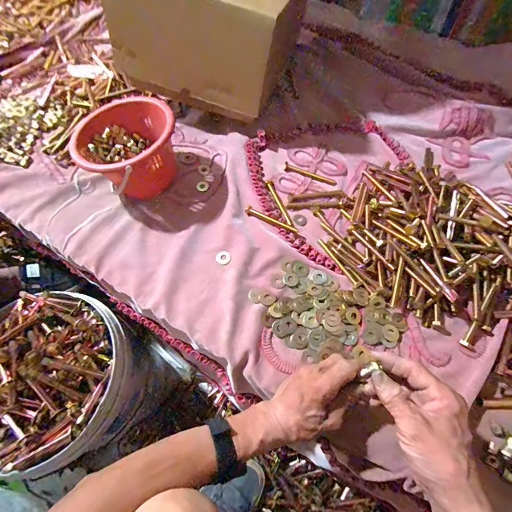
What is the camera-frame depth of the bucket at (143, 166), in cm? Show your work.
Opposite edges: (67, 147), (172, 148)
True size across the line of sight ≈ 18.7 cm
Apparent size = √((172 - 67)² + (148 - 147)²) = 105 px
Focal length ≈ 300 px
Depth = focal length · true size / apparent size = 300 · 18.7 / 105 = 53.4 cm
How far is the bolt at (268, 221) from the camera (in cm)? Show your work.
Opposite edges: (245, 209), (295, 233)
True size across the line of sight ≈ 10.0 cm
Apparent size = √((295 - 245)² + (233 - 209)²) = 55 px
Depth = focal length · true size / apparent size = 300 · 10.0 / 55 = 54.5 cm
